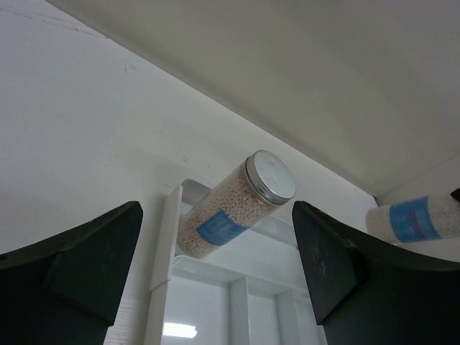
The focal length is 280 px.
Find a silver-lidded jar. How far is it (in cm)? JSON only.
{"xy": [261, 185], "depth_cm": 25.4}
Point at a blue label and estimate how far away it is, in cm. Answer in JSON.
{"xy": [219, 229], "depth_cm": 29.8}
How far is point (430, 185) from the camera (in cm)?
81.4
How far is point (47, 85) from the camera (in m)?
0.356
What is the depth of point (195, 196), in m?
0.378
